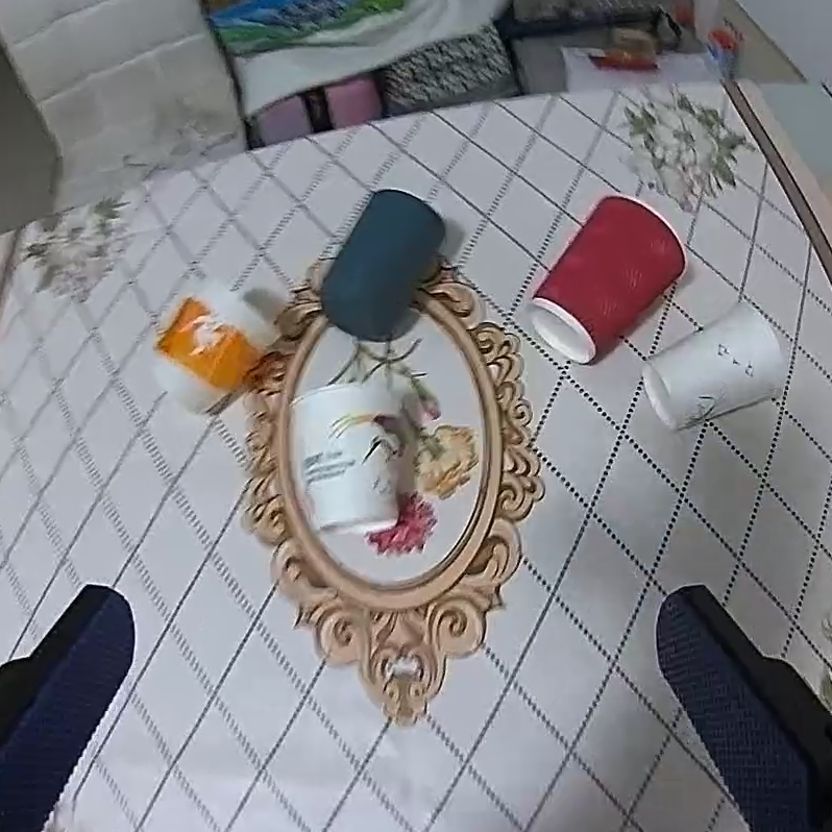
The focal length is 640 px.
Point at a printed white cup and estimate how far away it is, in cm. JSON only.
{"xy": [348, 448], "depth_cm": 40.4}
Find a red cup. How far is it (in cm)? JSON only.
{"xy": [621, 260], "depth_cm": 42.3}
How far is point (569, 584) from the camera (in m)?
0.405
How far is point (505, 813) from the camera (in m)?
0.345
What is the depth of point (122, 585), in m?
0.448
